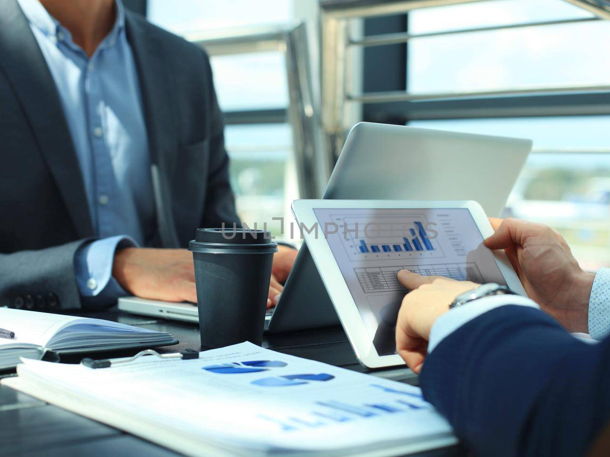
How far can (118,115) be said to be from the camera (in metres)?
1.44

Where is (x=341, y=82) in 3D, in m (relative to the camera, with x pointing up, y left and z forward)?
(0.40, -0.10, 1.76)

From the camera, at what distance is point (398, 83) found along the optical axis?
8.43 ft

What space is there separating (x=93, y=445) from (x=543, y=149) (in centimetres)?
143

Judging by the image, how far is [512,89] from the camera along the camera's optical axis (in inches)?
61.9

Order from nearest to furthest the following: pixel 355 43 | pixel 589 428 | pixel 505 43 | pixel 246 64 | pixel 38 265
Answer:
pixel 589 428 < pixel 38 265 < pixel 355 43 < pixel 505 43 < pixel 246 64

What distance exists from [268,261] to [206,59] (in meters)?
1.11

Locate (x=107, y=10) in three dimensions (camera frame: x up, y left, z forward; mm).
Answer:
(499, 450, 1496)

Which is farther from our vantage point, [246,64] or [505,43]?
[246,64]

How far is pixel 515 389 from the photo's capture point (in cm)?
39

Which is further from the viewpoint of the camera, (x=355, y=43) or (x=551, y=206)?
(x=551, y=206)

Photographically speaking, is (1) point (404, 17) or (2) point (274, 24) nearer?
(2) point (274, 24)

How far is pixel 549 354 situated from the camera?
0.40 m

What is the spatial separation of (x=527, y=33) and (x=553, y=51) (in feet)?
0.38

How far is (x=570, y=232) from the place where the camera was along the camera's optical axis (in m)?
3.73

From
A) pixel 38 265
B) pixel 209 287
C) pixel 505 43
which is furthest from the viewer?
pixel 505 43

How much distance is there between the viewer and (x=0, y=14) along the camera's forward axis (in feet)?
4.29

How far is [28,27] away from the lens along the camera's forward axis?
1286mm

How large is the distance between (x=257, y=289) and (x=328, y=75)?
117cm

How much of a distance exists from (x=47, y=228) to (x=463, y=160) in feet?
2.81

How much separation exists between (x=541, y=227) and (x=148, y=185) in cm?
92

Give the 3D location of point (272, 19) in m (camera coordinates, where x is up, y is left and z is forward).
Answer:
(0.97, 0.15, 3.02)

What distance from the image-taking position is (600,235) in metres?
4.05
